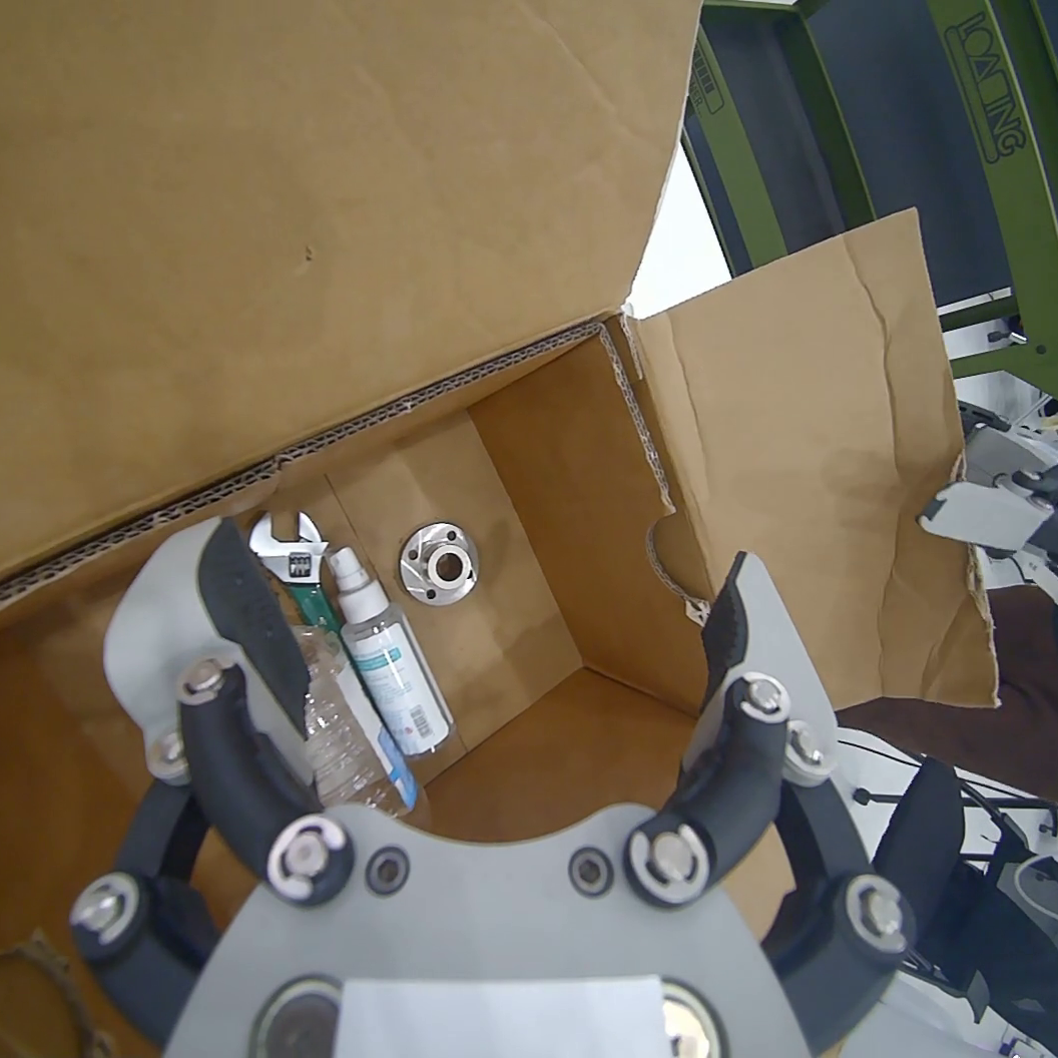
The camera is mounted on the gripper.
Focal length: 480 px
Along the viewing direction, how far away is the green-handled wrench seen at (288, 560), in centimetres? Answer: 27.4 cm
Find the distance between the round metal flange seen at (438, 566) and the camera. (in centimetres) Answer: 31.7 cm
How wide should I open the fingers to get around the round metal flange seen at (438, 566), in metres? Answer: 0.055 m
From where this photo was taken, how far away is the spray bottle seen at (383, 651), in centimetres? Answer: 28.2 cm
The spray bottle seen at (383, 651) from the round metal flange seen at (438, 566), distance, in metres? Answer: 0.066 m
